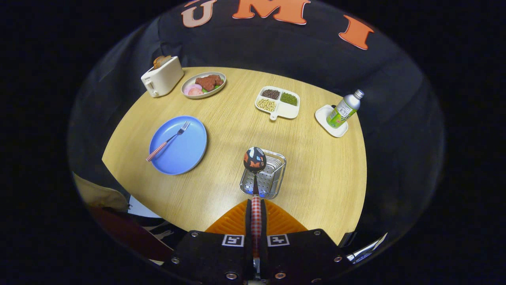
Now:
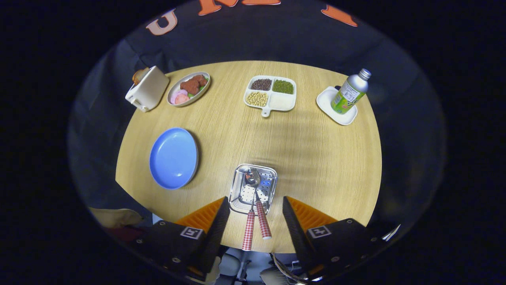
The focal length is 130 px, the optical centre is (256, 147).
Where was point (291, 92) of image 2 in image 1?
[296, 104]
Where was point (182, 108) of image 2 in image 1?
[194, 100]
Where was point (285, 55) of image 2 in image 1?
[293, 73]
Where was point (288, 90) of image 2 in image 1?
[293, 102]
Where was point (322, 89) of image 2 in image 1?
[320, 106]
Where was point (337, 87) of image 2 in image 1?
[333, 106]
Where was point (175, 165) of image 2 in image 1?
[179, 150]
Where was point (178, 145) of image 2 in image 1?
[187, 131]
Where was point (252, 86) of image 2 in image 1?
[263, 94]
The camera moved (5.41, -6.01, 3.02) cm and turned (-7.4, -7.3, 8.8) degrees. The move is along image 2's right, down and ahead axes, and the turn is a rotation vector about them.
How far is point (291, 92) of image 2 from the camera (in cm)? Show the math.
Same point in image 1: (296, 104)
Lens distortion: too large to triangulate
Depth by eye ≈ 33.6 cm
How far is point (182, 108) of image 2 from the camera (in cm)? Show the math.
Same point in image 1: (194, 100)
Lens distortion: too large to triangulate
Depth by eye ≈ 38.7 cm
